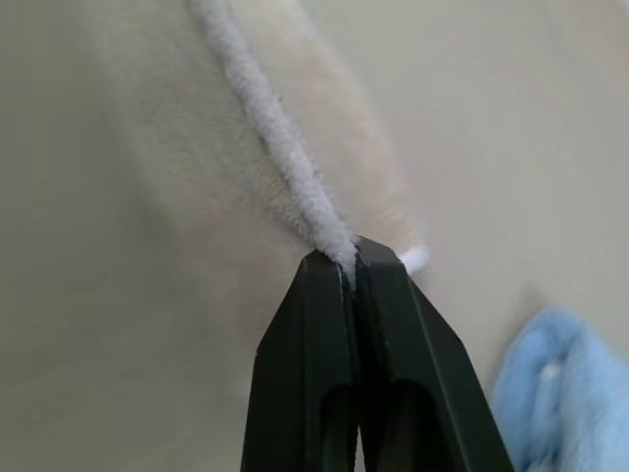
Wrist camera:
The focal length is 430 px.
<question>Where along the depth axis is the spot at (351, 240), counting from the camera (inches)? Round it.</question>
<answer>3 inches.</answer>
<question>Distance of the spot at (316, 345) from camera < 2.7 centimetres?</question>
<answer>No.</answer>
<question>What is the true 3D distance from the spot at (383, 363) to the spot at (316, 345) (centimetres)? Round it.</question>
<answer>1 centimetre.</answer>
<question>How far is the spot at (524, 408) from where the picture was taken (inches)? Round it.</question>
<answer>8 inches.</answer>
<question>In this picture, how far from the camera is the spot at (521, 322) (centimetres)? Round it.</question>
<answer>23 centimetres.</answer>
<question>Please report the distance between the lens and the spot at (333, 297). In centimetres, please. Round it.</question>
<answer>7 centimetres.</answer>
